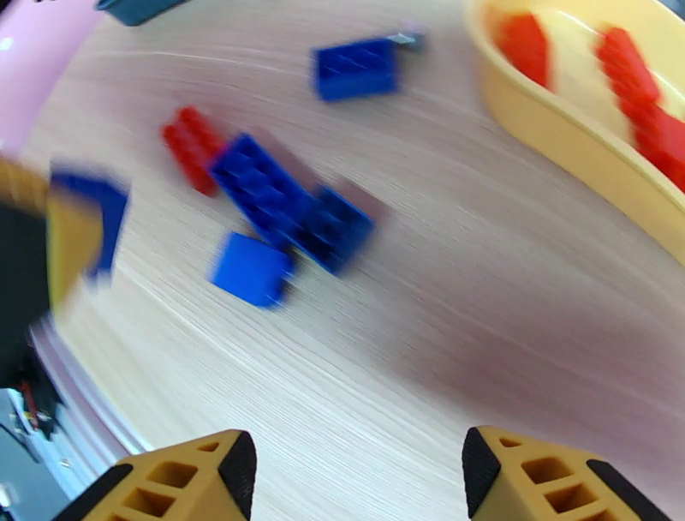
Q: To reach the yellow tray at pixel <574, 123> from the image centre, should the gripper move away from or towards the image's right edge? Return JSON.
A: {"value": "towards"}
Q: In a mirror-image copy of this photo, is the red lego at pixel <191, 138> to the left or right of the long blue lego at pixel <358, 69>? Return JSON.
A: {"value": "right"}
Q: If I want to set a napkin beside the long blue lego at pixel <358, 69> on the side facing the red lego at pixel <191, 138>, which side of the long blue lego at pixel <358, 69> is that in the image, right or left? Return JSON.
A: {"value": "left"}
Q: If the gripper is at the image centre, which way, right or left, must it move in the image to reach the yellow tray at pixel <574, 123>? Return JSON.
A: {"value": "right"}
